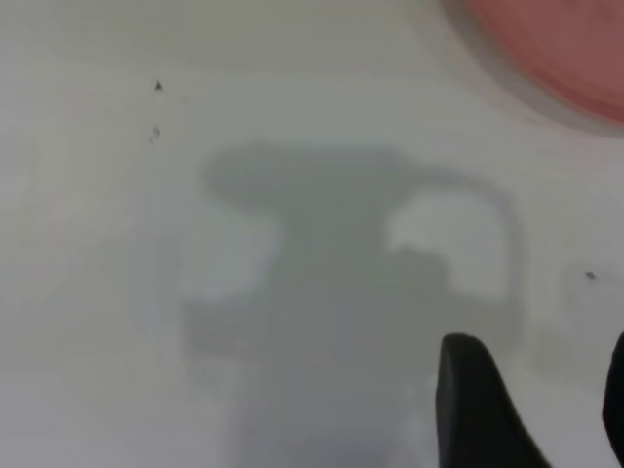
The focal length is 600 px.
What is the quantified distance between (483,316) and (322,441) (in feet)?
0.318

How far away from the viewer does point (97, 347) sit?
0.286 meters

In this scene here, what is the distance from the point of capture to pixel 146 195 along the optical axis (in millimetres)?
282

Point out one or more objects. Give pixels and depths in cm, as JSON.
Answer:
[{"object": "pink plate", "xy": [565, 44], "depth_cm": 27.4}]

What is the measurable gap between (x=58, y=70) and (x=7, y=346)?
0.132 m

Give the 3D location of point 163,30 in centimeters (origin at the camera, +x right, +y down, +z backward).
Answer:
(-7.2, -9.7, -27.7)

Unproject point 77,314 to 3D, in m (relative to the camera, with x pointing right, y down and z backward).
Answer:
(-0.114, 0.035, -0.285)

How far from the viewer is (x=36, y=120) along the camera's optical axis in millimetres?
280

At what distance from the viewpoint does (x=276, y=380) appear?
0.938 feet

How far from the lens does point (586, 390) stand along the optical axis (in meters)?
0.284

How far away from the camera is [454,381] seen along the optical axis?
4.13 inches

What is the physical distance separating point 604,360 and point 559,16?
161 millimetres

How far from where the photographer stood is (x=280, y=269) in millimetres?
283

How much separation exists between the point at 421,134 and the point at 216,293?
0.401 feet

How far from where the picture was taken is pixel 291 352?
28.5cm
